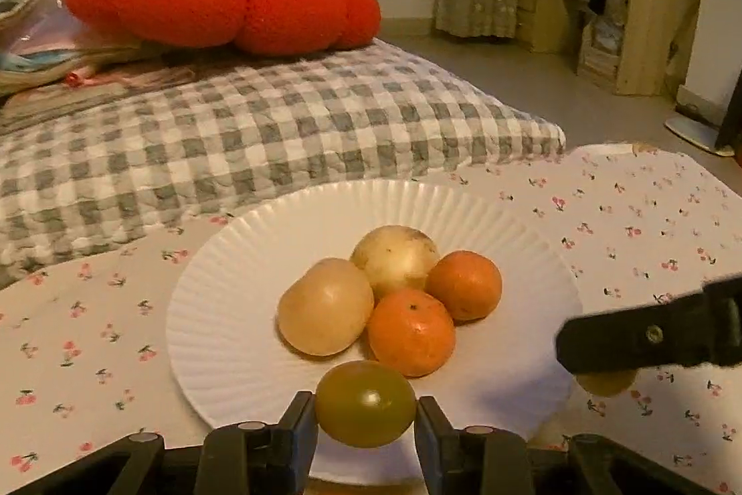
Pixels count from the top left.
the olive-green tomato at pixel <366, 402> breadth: 30mm
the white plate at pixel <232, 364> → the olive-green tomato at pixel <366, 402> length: 109mm
